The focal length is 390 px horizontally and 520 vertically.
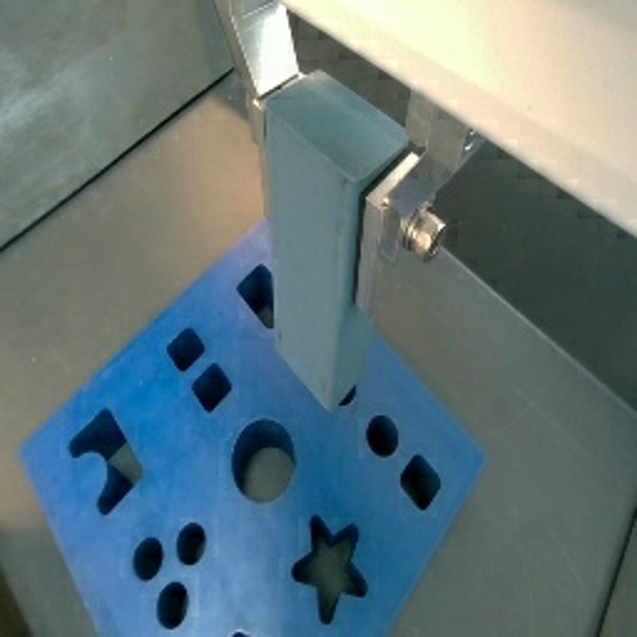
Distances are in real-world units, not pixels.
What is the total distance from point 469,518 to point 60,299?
0.390m

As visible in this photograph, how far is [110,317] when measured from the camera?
361mm

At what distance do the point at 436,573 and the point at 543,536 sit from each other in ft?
0.286

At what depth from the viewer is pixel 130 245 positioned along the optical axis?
39.4 cm

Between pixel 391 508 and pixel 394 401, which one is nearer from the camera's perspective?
pixel 391 508

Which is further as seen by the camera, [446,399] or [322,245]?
[446,399]

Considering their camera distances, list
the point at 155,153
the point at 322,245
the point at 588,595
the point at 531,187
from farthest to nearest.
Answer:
1. the point at 155,153
2. the point at 531,187
3. the point at 588,595
4. the point at 322,245

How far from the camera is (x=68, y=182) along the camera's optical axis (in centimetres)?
41.2

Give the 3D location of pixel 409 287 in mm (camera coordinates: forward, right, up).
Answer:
(378, 95, 23)

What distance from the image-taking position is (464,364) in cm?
34.7

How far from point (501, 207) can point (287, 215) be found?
0.279m

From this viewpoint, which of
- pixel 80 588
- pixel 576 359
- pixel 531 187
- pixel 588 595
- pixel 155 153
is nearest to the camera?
pixel 80 588

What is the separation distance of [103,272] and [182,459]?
0.198 metres

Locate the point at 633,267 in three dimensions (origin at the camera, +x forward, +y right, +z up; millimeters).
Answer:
(296, 248, 29)

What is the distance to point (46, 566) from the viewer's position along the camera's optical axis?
28.0cm

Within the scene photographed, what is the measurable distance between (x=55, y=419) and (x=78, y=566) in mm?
80

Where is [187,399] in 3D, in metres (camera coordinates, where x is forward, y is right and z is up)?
(0.278, -0.089, -0.044)

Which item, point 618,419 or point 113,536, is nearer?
point 113,536

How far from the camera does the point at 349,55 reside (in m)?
0.389

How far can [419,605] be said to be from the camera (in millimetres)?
274

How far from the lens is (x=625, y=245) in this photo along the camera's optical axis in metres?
0.294

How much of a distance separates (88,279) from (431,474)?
1.110 feet

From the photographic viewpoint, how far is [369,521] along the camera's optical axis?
0.248 meters
